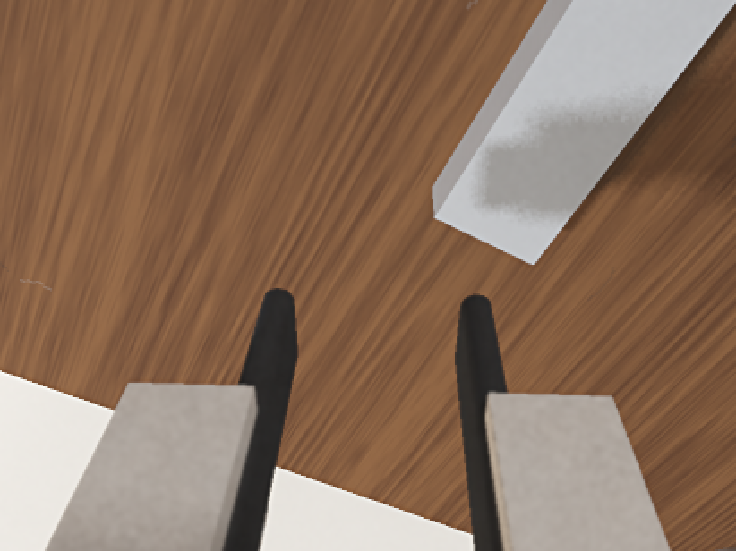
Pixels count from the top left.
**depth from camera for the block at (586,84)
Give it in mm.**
The depth is 133 mm.

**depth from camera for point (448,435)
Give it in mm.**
The depth is 213 mm.

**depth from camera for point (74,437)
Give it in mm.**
The depth is 222 mm.

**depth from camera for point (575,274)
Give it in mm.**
The depth is 176 mm.

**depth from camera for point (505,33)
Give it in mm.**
The depth is 143 mm.

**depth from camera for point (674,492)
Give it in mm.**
The depth is 224 mm.

